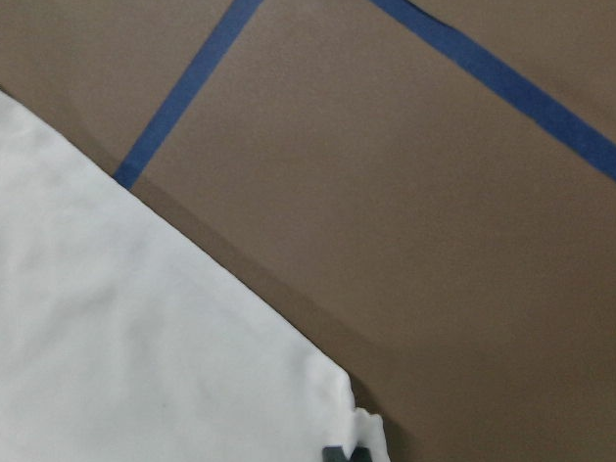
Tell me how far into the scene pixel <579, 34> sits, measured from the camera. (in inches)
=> Around 6.1 inches.
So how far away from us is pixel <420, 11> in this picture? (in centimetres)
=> Around 16.5 centimetres.
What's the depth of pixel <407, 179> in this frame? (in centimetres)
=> Around 16.8 centimetres.
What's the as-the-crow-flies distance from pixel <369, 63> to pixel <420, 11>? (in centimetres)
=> Around 2.5 centimetres.
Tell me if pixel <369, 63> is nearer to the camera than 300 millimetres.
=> Yes.
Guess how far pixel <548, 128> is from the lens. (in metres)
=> Around 0.157 metres.
